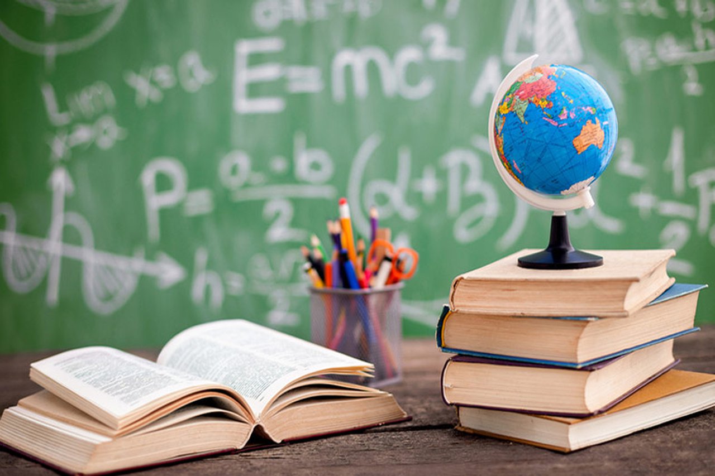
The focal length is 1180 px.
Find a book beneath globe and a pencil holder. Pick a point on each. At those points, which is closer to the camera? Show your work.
Book beneath globe: pixel (569, 330), depth ≈ 91.1 cm
Pencil holder: pixel (361, 327), depth ≈ 118.1 cm
Depths: 91.1 < 118.1
Closer: book beneath globe
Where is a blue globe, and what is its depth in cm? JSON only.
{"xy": [554, 130], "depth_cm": 92.5}
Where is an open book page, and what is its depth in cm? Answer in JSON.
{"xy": [251, 359], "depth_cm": 102.4}
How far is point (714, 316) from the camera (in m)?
1.476
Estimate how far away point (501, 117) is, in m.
0.959
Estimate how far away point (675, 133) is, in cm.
146.0
